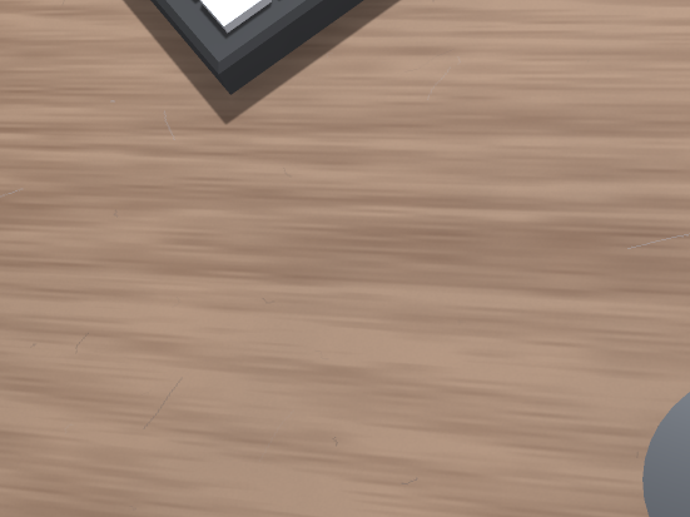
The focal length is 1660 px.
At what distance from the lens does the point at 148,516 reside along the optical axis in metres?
0.421

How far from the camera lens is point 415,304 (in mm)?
432

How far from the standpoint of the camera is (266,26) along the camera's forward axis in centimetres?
48.0

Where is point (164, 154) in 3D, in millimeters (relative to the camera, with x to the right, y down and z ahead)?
(-53, -30, 484)

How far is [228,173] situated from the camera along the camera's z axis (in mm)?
473

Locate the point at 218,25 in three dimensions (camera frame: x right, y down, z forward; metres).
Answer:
(-0.037, -0.068, 0.486)

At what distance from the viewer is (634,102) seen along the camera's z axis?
1.461 ft

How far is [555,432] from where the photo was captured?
0.401 m

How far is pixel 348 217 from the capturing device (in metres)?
0.453

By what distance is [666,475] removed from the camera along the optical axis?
0.366 m

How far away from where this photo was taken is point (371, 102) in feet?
1.548
